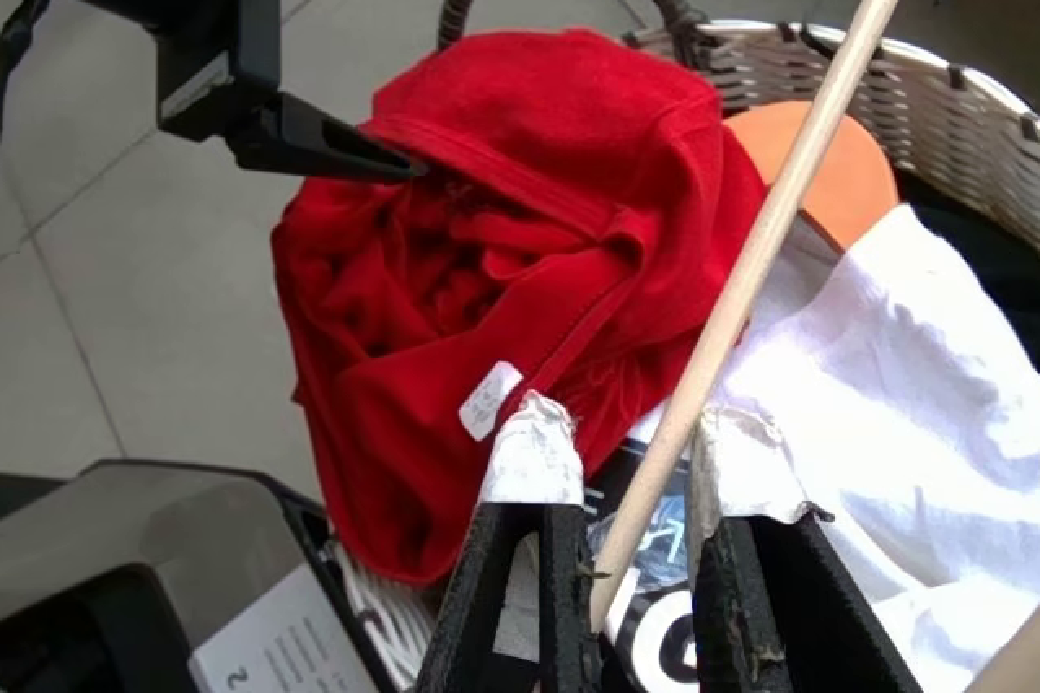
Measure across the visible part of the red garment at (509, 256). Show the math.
Real size ≈ 21.5 cm
Edges: (314, 452), (693, 74)
Apparent size = sqrt((693 - 314)^2 + (452 - 74)^2) = 535 px
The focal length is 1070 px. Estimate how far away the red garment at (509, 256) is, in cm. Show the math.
Distance = focal length * real size / apparent size = 1070 * 21.5 / 535 = 43.0 cm
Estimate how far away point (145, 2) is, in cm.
33.4
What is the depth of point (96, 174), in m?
1.09
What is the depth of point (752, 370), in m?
0.42
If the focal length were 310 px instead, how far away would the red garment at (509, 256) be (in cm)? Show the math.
Distance = focal length * real size / apparent size = 310 * 21.5 / 535 = 12.5 cm
